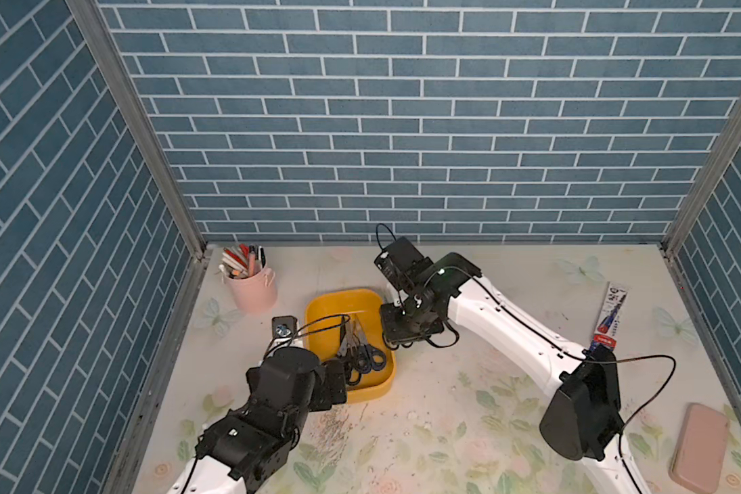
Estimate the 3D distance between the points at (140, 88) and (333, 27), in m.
0.399
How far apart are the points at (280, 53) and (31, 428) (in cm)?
72.7
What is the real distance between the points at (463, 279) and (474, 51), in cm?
48.3
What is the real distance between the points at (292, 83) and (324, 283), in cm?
43.3
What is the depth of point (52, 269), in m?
0.765
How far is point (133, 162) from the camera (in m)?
1.002
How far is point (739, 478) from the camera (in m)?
0.876
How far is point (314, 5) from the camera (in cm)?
84.3
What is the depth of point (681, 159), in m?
1.094
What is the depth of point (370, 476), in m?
0.875
